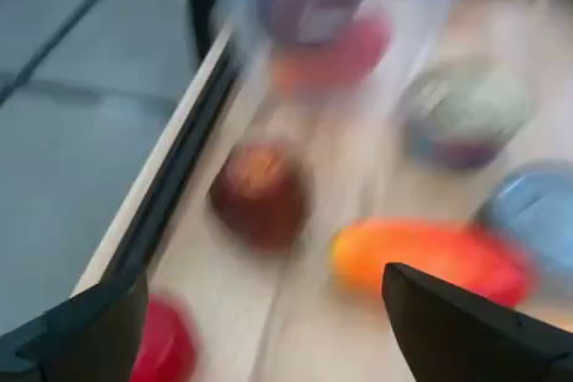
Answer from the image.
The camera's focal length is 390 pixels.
the red fruit at 163,370 target offset from the fingertips - left: 5.0 cm / down: 9.9 cm / forward: 7.0 cm
